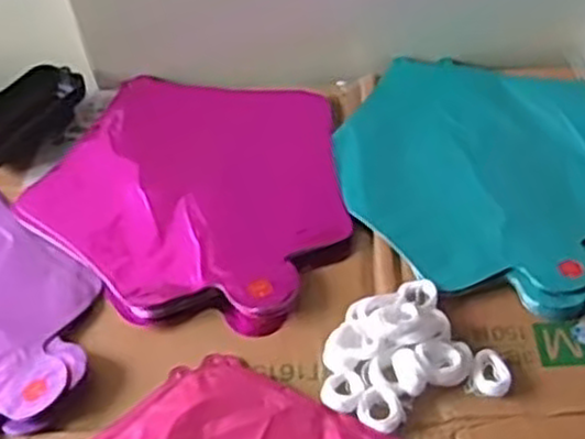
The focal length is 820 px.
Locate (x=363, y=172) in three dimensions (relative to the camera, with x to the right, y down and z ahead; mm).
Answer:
(54, -35, 621)

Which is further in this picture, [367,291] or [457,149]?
[457,149]

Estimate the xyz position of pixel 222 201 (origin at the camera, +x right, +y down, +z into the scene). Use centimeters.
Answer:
(-5.1, -1.3, 60.7)

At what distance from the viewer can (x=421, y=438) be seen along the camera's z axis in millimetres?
475

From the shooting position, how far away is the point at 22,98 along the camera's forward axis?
70.0cm

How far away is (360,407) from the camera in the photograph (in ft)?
1.582

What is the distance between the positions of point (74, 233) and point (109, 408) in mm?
149

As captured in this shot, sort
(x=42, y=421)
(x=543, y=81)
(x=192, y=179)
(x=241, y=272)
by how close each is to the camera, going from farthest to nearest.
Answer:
(x=543, y=81) → (x=192, y=179) → (x=241, y=272) → (x=42, y=421)

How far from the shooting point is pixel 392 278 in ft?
1.825

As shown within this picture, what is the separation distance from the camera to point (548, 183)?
1.976 feet

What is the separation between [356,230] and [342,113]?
13.8cm

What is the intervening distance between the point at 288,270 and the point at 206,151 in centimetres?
13.9

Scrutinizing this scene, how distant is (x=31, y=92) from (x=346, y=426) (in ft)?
1.332

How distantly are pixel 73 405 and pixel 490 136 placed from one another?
36.6 cm

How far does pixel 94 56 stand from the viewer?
28.61 inches

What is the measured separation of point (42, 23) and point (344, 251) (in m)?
0.336

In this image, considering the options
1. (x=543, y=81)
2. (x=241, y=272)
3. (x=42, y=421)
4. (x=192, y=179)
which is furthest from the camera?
(x=543, y=81)

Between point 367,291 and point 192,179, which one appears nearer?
point 367,291

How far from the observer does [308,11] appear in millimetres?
719

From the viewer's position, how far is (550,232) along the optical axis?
1.840 ft

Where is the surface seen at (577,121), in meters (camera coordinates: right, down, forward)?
(0.224, -0.077, 0.641)

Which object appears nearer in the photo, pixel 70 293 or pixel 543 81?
pixel 70 293

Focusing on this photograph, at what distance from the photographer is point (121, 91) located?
0.719 metres
